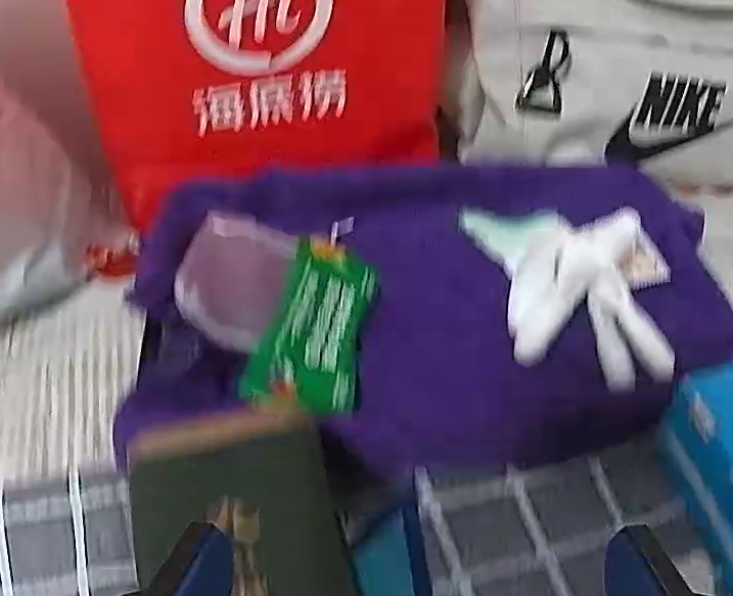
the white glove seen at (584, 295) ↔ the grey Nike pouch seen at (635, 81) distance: 19.4 centimetres.
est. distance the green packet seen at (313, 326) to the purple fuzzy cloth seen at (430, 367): 6.6 centimetres.
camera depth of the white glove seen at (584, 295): 32.7 centimetres.
